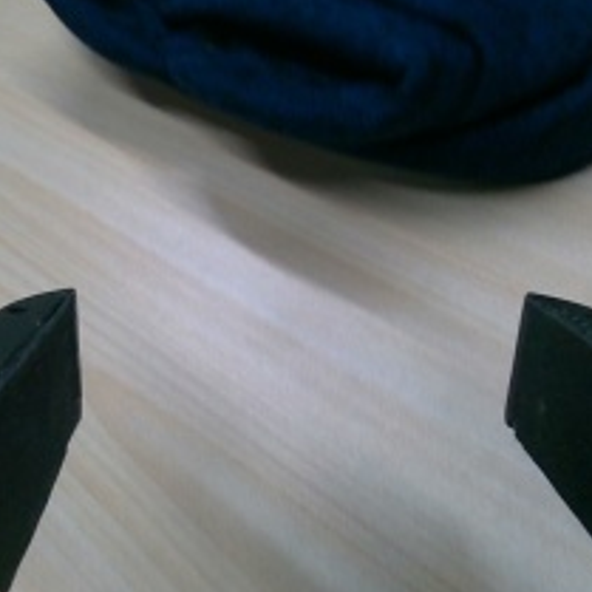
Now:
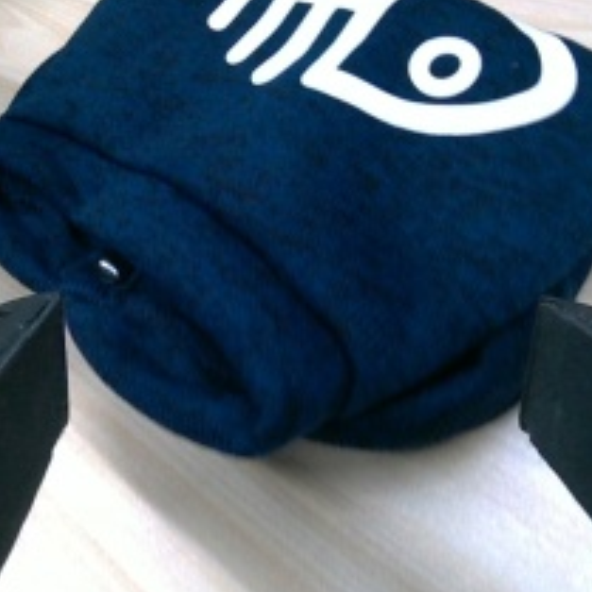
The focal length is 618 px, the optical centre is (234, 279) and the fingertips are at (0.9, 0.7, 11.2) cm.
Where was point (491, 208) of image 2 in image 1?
out of view
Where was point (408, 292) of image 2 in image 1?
[523, 7]
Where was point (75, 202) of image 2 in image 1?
out of view
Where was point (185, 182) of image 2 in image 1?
out of view
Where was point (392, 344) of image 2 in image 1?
[514, 44]
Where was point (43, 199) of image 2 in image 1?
out of view
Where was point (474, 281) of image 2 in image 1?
[584, 1]
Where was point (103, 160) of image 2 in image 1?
out of view
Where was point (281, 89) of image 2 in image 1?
out of view
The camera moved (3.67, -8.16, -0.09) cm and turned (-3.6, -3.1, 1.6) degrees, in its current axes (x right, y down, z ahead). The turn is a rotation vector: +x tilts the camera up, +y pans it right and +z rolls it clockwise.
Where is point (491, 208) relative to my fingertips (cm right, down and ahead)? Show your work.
In image 1: out of view, so can't triangulate
Estimated depth ≈ 15.3 cm
Right of the camera = (x - centre x) × depth / focal length = (491 - 234) × 15.3 / 618 = 6.4 cm
Down from the camera = (y - centre y) × depth / focal length = (208 - 279) × 15.3 / 618 = -1.8 cm
From the fingertips = (right, down, depth) - fingertips = (6.4, -1.8, 15.3) - (0.9, 0.7, 11.2) = (5.5, -2.5, 4.1) cm
Between the fingers? no
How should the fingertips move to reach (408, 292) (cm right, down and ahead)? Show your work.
In image 1: (523, 7)
Lens distortion: small
With the camera's turn undone = (523, 7) rotated by (3.6, 3.1, -1.6) degrees = (566, -58)
Shift in y = -58 - 292 = -350 px
Pixels from centre = -58 - 279 = -337 px
Depth = (focal length × move down - pixels from centre × move ahead) / shift = (618 × (-8.16) - (-337) × (-0.09)) / (-350) = (-5042.88 - 30.33) / (-350) = -5073.21 / (-350) = 14.5 cm
Right of the camera = (x - centre x) × depth / focal length = (408 - 234) × 14.5 / 618 = 4.1 cm
Down from the camera = (y - centre y) × depth / focal length = (292 - 279) × 14.5 / 618 = 0.3 cm
From the fingertips = (right, down, depth) - fingertips = (4.1, 0.3, 14.5) - (0.9, 0.7, 11.2) = (3.2, -0.4, 3.3) cm
Between the fingers? no
